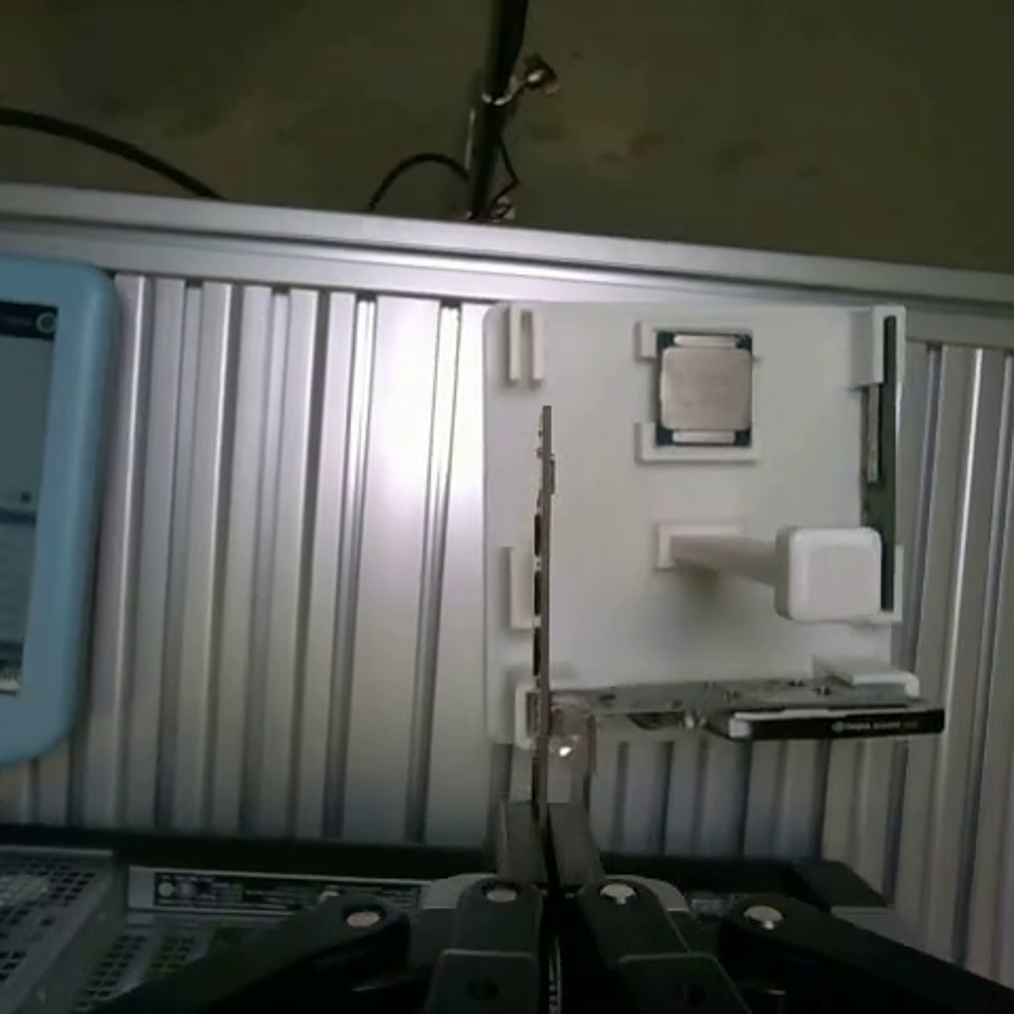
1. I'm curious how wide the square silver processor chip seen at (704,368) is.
4.2 cm.
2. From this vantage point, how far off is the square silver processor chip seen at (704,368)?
37.9 cm.
